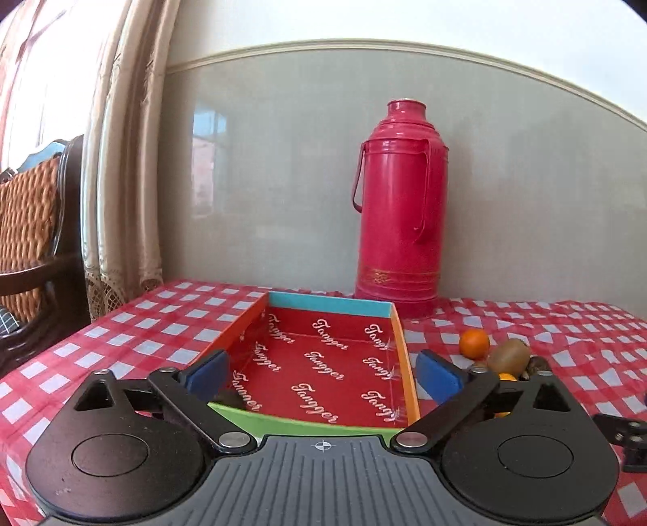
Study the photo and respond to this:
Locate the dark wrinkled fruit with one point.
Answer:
(230,399)

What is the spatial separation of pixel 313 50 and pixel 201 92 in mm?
276

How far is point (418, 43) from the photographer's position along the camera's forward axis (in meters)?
0.476

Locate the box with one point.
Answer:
(398, 348)

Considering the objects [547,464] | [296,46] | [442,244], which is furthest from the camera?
[296,46]

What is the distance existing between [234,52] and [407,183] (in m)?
0.522

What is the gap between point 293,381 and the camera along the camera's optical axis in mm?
290

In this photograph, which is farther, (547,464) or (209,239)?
(209,239)

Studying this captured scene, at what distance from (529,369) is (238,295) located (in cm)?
47.4

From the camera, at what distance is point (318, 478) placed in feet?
0.162

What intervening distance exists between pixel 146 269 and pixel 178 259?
0.090m

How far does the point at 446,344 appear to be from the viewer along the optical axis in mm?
382

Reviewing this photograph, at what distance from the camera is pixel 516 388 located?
79 millimetres

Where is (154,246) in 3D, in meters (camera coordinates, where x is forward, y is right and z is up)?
(0.603, -0.384, 0.075)

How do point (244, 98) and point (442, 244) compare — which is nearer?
point (442, 244)

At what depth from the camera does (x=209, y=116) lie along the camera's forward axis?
57.7cm

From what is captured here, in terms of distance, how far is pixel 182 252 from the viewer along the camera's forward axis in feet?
2.170

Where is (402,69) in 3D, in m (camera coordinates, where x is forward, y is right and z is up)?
(0.500, 0.164, 0.436)

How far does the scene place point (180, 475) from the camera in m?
0.045
